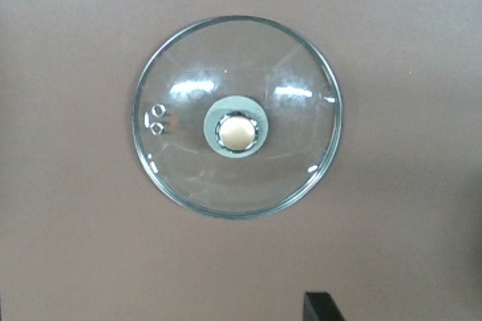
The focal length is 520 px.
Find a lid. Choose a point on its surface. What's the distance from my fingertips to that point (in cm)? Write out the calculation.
Where the fingertips would meet: at (152, 319), depth ~ 16.4 cm
Lid: at (238, 105), depth ~ 55.4 cm
Ahead = object depth - fingertip depth = 55.4 - 16.4 = 39.0 cm
Right of the fingertips ~ 6.8 cm
Down from the fingertips ~ -8.3 cm
Total distance = sqrt(ahead**2 + right**2 + down**2) = sqrt(39.0**2 + 6.8**2 + (-8.3)**2) = 40.4 cm
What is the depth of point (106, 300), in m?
0.66
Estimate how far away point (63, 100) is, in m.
0.60
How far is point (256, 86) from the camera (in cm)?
59.2
